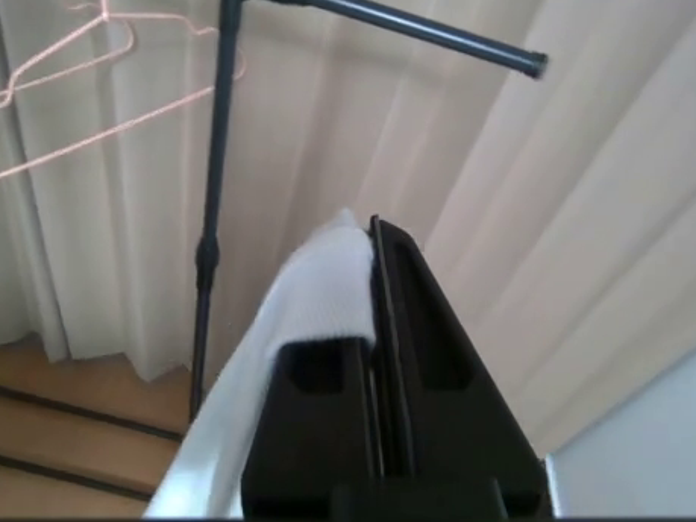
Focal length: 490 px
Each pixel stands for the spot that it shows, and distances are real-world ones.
the point at [516, 147] / the point at [296, 81] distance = 37 centimetres
camera-to-point at [319, 23] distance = 71 centimetres
sensor-to-point at [516, 147] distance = 80 centimetres
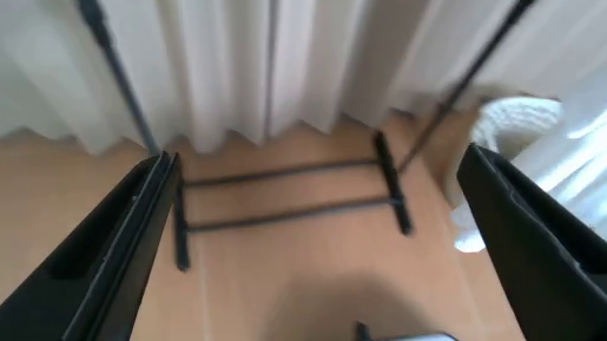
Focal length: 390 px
the point at [468, 104] / the point at [398, 321] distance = 87 centimetres
camera-to-point at [320, 56] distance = 112 centimetres
sensor-to-point at [398, 321] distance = 119 centimetres
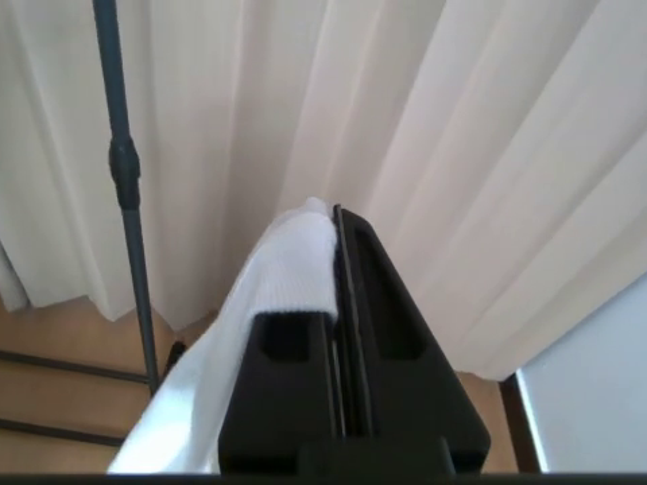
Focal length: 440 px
the point at [244, 93] / the point at [382, 169] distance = 27 centimetres
camera-to-point at [460, 364] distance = 134 centimetres
sensor-to-point at [244, 93] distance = 73 centimetres
